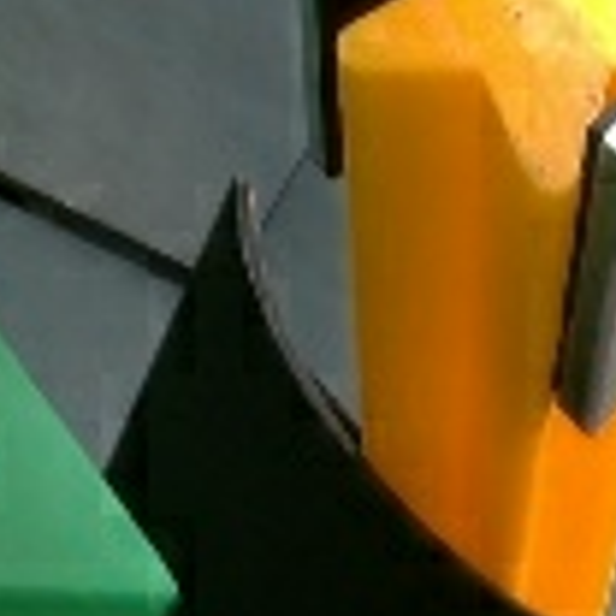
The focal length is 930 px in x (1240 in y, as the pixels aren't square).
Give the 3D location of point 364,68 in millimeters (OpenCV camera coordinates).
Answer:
(7, -23, 120)

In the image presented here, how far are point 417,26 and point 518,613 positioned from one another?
0.227ft

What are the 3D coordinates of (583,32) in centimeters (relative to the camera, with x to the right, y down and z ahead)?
(3.6, -2.7, 12.1)

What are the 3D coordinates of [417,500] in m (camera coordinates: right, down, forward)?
(0.018, 0.024, 0.152)

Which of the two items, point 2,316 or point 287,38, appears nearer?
point 2,316

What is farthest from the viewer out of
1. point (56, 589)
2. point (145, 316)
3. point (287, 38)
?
point (287, 38)

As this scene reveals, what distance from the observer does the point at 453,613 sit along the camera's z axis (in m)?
0.148

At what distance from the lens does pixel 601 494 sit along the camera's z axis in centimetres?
14.9

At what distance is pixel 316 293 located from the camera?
501 mm

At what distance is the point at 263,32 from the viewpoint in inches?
22.03

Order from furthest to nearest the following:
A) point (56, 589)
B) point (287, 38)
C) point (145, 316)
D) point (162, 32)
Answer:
point (287, 38), point (162, 32), point (145, 316), point (56, 589)

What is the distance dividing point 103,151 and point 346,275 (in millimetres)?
136

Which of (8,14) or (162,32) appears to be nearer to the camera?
(8,14)

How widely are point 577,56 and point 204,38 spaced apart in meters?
0.417

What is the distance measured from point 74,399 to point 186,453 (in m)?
0.105

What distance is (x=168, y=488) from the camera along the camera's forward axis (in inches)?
7.60

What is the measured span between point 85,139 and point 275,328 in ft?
0.914

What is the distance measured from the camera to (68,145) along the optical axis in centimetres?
43.1

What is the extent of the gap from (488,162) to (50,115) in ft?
1.112

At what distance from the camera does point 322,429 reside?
0.170 metres

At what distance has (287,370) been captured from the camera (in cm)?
17.8

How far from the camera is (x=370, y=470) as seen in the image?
161mm

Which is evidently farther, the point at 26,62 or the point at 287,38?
the point at 287,38
